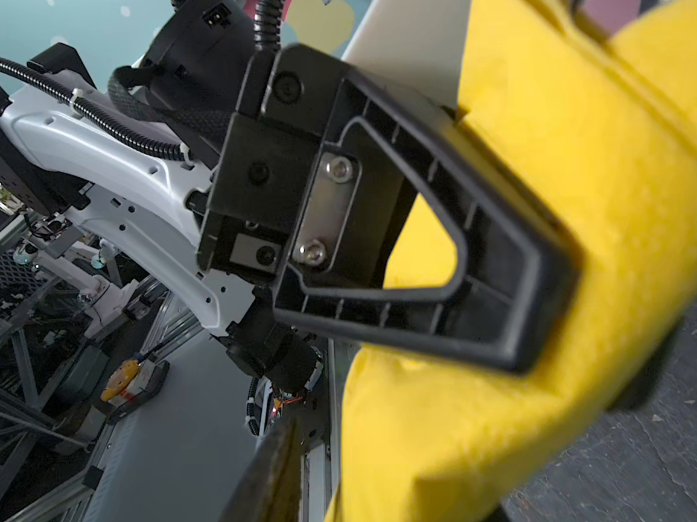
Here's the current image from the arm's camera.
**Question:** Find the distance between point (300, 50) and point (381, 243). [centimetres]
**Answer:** 5.0 centimetres

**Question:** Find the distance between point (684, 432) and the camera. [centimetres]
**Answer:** 28.0 centimetres

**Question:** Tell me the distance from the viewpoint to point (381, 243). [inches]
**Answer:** 4.0 inches

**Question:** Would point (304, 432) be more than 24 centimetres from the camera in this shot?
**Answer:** Yes

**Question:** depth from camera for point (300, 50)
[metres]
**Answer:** 0.098 metres

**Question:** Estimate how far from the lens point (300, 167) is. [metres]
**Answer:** 0.116 metres

